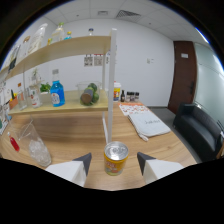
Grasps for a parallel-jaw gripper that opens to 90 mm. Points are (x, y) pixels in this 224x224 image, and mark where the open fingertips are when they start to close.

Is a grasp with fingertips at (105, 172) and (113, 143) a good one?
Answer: Yes

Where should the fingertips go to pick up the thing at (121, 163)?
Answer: [[100, 155], [131, 159]]

